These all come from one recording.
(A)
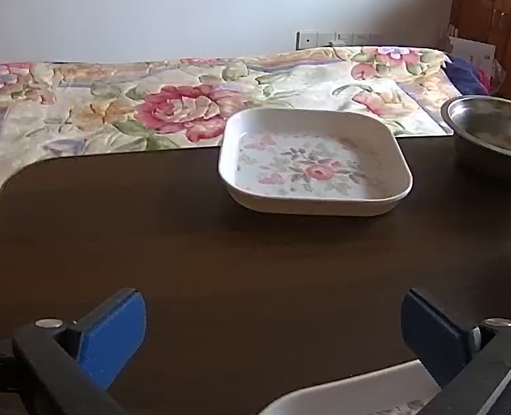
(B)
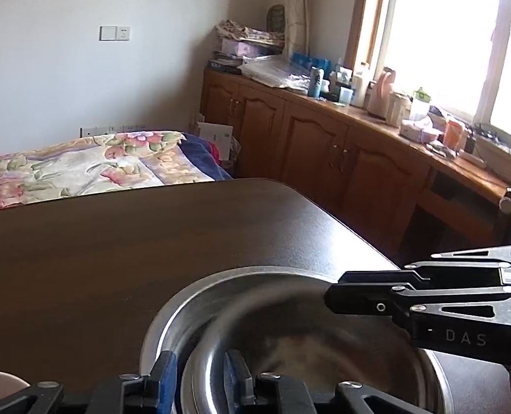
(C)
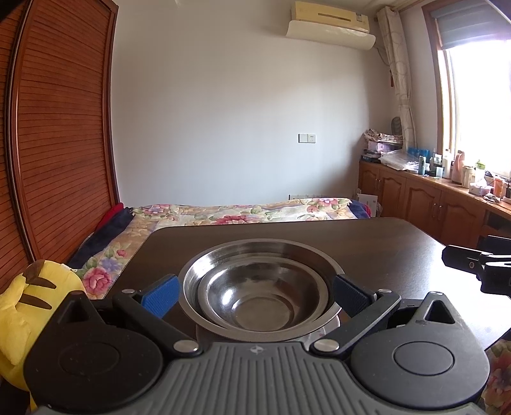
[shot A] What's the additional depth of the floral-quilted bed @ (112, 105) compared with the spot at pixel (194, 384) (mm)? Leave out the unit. 868
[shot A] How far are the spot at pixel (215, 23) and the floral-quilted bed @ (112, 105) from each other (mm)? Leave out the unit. 1067
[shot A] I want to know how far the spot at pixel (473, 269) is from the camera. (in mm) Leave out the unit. 318
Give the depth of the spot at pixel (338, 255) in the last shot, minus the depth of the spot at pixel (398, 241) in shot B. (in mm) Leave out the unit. -882
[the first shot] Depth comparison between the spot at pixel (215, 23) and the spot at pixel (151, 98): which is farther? spot at pixel (215, 23)
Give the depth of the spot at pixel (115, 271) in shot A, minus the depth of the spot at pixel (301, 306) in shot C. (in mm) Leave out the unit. 60
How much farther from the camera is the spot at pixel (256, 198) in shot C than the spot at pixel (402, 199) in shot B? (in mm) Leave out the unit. 1025
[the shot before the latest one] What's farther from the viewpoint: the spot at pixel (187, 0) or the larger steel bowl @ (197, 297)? spot at pixel (187, 0)
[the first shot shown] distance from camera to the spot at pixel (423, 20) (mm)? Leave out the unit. 2158
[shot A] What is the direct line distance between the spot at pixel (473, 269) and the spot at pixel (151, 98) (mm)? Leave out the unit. 965
